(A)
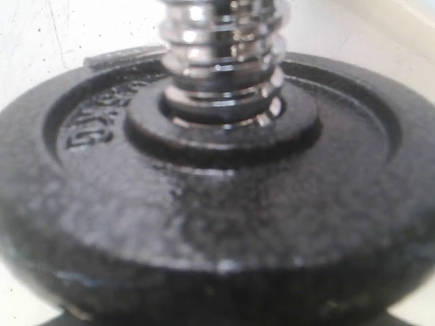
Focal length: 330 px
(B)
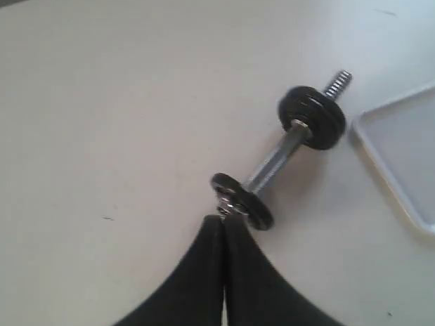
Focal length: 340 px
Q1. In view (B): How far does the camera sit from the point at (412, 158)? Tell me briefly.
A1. Around 48.3 centimeters.

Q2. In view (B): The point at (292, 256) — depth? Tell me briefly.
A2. Close to 43.5 centimeters.

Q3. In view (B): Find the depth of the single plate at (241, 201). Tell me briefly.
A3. Around 38.0 centimeters.

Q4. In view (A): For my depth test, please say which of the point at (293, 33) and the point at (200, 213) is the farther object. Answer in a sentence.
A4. That's the point at (293, 33).

